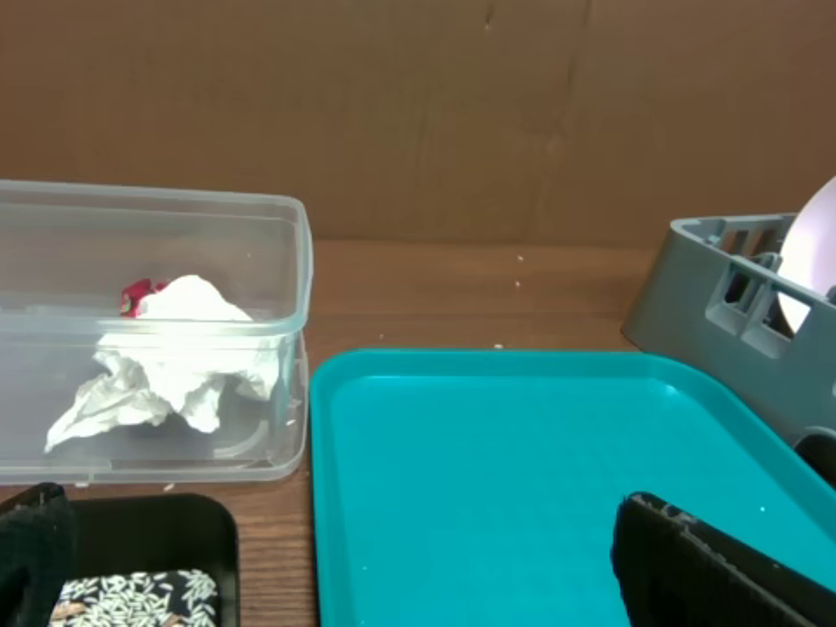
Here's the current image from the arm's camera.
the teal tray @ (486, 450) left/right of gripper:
right
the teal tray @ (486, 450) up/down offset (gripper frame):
down by 15.7 cm
